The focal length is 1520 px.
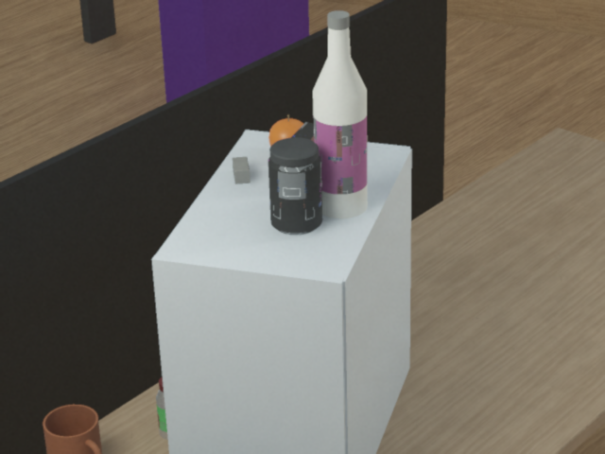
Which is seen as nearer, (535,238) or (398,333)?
(398,333)

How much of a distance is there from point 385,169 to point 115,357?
87.6 cm

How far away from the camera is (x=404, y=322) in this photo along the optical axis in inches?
98.65

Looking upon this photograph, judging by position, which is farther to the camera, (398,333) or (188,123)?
(188,123)

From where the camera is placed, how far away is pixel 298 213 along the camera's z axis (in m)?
2.147

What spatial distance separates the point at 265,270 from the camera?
2087 mm

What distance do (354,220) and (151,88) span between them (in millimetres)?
3108

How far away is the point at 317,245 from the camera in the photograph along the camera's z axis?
7.035ft

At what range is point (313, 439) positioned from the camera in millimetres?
2198

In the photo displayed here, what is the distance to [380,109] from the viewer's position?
341.5 centimetres

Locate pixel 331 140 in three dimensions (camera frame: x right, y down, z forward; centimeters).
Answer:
(4.1, -12.2, 215.0)

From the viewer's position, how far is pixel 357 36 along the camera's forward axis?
3.265 meters

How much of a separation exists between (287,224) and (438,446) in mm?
496

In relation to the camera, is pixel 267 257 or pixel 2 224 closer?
pixel 267 257

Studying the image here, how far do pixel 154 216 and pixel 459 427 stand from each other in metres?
0.801

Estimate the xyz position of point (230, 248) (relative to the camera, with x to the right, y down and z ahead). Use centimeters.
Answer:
(-10.2, 3.0, 214.4)

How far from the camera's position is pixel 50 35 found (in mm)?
5663

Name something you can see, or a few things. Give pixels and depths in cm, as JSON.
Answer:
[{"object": "block", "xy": [241, 170], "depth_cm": 230.1}]
